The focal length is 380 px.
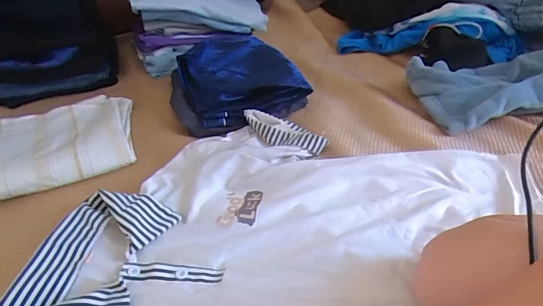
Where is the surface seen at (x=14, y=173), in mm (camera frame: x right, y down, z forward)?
(-392, 31, 586)

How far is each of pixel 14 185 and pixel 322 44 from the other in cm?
74.6

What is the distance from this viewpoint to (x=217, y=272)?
48.6cm

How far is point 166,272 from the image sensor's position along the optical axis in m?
0.482

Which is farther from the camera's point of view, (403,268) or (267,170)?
(267,170)

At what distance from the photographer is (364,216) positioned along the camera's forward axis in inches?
21.25

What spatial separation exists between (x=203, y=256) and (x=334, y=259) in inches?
6.65

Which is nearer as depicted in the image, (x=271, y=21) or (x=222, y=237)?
(x=222, y=237)

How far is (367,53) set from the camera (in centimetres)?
91.9

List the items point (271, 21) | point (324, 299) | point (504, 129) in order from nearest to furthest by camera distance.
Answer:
point (324, 299) → point (504, 129) → point (271, 21)

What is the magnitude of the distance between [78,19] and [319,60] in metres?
0.542

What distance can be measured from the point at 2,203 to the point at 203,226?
32.0 cm

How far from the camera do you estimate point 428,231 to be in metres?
0.518

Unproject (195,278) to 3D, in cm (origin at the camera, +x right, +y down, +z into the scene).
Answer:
(-9.5, 15.6, 47.7)

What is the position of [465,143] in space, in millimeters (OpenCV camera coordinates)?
(328, -16, 652)

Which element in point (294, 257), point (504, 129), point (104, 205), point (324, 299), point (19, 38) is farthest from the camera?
point (19, 38)

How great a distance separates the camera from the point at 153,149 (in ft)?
2.278

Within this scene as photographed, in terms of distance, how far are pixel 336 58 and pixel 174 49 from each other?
0.388 m

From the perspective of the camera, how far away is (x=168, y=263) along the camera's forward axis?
0.488m

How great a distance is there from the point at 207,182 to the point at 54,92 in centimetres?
49.8

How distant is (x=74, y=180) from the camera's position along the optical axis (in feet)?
2.050

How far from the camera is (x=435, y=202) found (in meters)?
0.549

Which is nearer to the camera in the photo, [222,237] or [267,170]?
[222,237]
